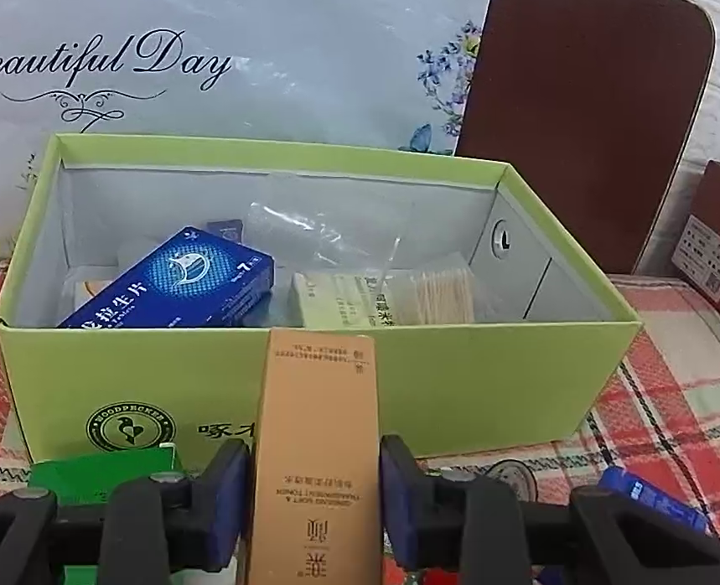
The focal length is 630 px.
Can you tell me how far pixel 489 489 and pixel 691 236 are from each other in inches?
20.02

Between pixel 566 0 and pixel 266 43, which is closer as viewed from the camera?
pixel 266 43

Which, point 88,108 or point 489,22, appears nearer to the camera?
point 88,108

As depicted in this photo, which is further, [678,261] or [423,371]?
[678,261]

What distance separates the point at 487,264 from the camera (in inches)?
16.07

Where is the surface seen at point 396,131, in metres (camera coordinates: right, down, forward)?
(0.024, -0.103, 0.391)

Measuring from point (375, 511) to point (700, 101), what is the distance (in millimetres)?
465

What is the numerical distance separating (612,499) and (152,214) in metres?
0.31

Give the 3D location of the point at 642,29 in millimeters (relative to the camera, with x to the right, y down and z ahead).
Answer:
(208, -190, 392)

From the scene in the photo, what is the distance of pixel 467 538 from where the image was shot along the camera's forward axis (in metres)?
0.08

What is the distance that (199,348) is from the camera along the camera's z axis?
0.701 feet

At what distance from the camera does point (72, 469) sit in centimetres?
20.7

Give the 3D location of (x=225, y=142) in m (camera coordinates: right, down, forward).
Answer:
(-0.074, -0.083, 0.332)

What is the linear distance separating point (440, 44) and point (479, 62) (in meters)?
0.03

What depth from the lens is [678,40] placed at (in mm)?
403

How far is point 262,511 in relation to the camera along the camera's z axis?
12.1 centimetres

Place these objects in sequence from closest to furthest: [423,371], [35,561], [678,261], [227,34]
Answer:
1. [35,561]
2. [423,371]
3. [227,34]
4. [678,261]

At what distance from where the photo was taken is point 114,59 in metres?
0.32

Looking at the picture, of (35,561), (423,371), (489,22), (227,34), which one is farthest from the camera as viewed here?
(489,22)

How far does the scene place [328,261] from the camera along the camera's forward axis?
39.4 centimetres

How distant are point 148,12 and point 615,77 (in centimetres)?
32.0

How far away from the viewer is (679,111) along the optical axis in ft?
1.44

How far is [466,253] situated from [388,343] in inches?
7.92
